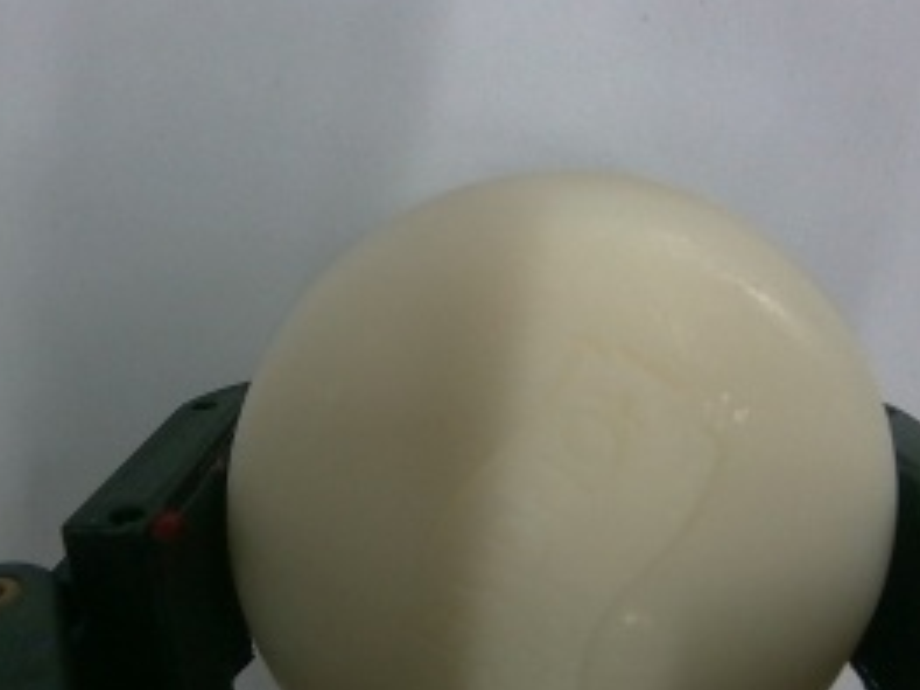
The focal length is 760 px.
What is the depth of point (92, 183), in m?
0.101
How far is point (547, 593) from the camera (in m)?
0.071
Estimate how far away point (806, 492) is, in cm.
7.1
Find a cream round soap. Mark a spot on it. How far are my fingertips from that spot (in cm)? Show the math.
Where the fingertips would meet: at (526, 460), depth ≈ 11.4 cm
Cream round soap: at (561, 464), depth ≈ 6.9 cm
Forward = object depth - fingertip depth = 6.9 - 11.4 = -4.5 cm
Right of the fingertips ≈ -0.1 cm
Down from the fingertips ≈ -0.3 cm
Total distance = √(forward² + right² + down²) = √((-4.5)² + (-0.1)² + (-0.3)²) = 4.5 cm
